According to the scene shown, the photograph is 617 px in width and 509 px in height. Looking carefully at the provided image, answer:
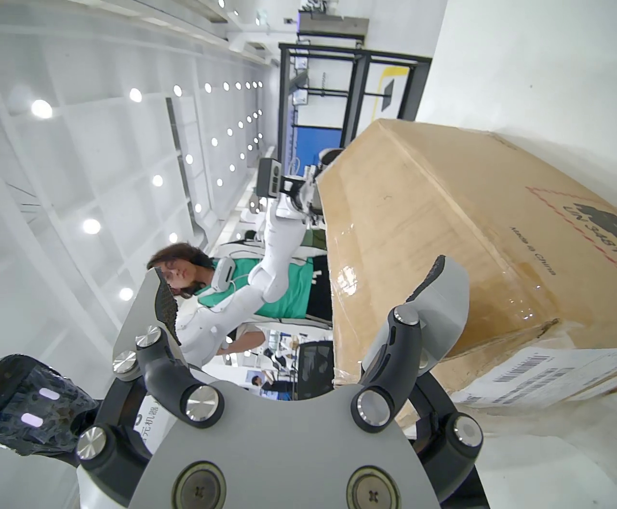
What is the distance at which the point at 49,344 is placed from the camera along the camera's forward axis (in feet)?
9.339

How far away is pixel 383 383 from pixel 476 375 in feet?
0.281

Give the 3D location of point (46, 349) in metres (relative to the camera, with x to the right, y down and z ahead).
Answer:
(-3.314, 1.349, 2.802)

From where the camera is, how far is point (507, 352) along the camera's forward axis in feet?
0.333

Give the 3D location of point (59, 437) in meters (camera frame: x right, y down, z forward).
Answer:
(-0.458, 0.366, 0.389)

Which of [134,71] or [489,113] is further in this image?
[134,71]

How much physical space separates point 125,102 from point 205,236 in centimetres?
285.4

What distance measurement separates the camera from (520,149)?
23.9 cm

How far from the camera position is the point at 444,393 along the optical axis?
0.081 m

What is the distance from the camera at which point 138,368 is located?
7.5cm

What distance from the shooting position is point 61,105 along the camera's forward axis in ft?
8.749

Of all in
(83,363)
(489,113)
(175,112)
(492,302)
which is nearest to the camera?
(492,302)

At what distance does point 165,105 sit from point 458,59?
5171 millimetres

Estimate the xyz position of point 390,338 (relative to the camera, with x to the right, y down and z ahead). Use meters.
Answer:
(0.030, 0.030, 0.074)

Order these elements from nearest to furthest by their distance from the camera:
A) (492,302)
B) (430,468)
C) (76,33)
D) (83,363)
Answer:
(430,468), (492,302), (76,33), (83,363)

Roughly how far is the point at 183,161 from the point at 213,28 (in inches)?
112.66

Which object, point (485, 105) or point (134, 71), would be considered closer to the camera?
point (485, 105)

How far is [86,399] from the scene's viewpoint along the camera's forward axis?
0.459 metres

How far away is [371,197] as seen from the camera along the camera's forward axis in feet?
0.724

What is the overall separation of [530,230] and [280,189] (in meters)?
0.381

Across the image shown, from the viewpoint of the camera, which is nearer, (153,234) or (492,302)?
(492,302)

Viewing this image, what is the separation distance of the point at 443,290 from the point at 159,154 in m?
5.162

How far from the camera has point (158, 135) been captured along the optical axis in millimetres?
4106
